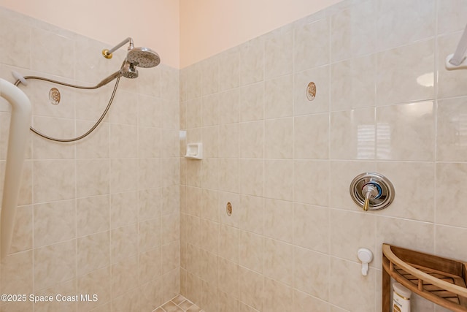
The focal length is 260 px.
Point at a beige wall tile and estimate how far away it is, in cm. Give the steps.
Position in the image: (406, 74)
Edges: (376, 104), (433, 42)
Span in the image = √((433 − 376)² + (104 − 42)²) = 84 px
True span ≈ 28.0 cm
Depth = focal length × true span ÷ span in the image = 260 × 28.0 ÷ 84 = 86.7 cm
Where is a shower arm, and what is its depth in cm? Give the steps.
Position in the image: (117, 47)
Edges: (103, 55), (132, 40)
Span in the image = √((132 − 103)² + (55 − 40)²) = 33 px
True span ≈ 15.6 cm
Depth = focal length × true span ÷ span in the image = 260 × 15.6 ÷ 33 = 122.9 cm
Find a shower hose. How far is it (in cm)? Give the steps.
Position in the image: (76, 87)
Edges: (14, 85), (108, 109)
Span in the image = √((108 − 14)² + (109 − 85)²) = 97 px
True span ≈ 41.8 cm
Depth = focal length × true span ÷ span in the image = 260 × 41.8 ÷ 97 = 112.0 cm
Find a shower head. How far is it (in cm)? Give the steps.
Position in the image: (136, 55)
Edges: (103, 50), (160, 61)
Span in the image = √((160 − 103)² + (61 − 50)²) = 58 px
True span ≈ 24.9 cm
Depth = focal length × true span ÷ span in the image = 260 × 24.9 ÷ 58 = 111.6 cm
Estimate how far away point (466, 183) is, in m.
0.786
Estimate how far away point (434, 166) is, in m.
0.824
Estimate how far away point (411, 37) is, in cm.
85.4
